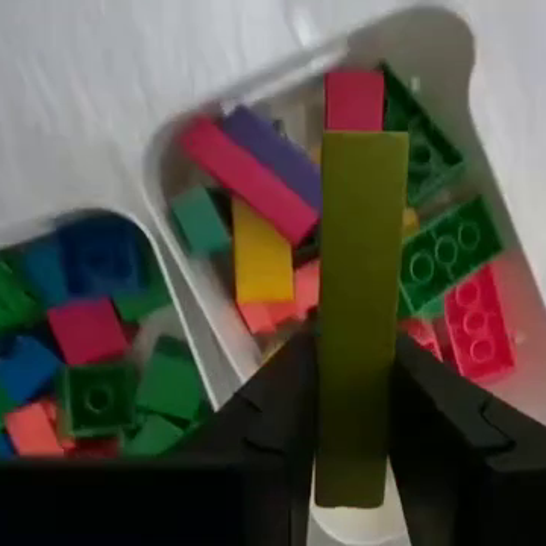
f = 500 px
In the real world, how wide is the long olive-green bar? (in millimetres)
Answer:
14 millimetres
